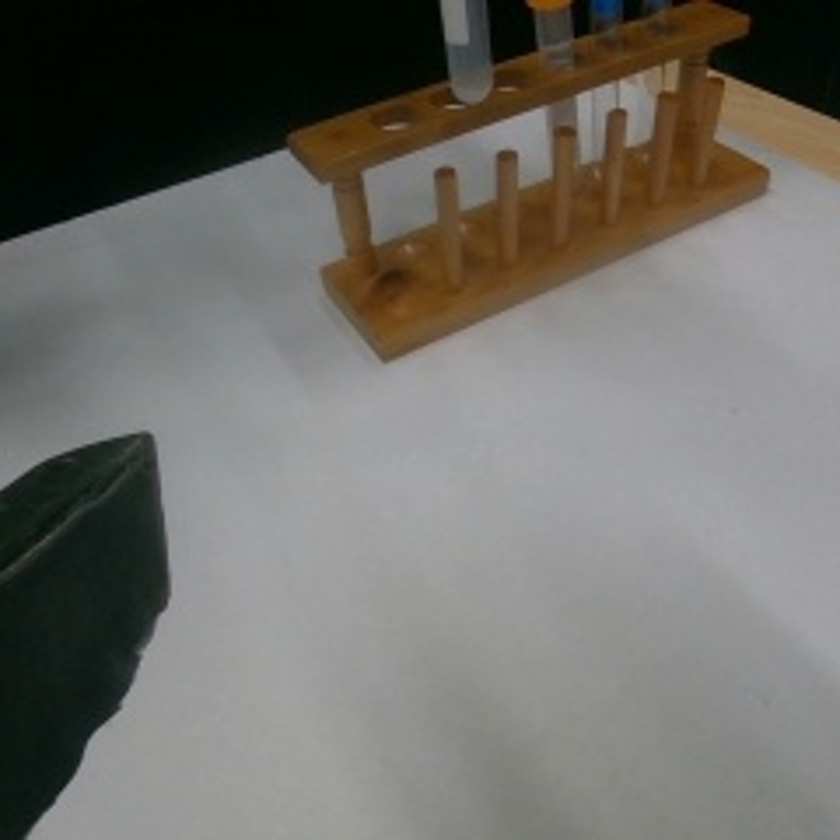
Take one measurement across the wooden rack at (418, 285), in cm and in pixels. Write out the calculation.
True span: about 19.6 cm
Edge pixels: (345, 244), (717, 120)
Span in the image = sqrt((717 - 345)^2 + (244 - 120)^2) = 392 px
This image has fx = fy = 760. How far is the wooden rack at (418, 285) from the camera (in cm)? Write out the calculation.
Distance from the camera = focal length * true span / span in the image = 760 * 19.6 / 392 = 38.0 cm
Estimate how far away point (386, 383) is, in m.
0.34
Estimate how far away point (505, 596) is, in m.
0.26
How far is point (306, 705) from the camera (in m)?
0.24
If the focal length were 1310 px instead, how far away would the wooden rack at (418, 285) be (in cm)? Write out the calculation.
Distance from the camera = focal length * true span / span in the image = 1310 * 19.6 / 392 = 65.5 cm
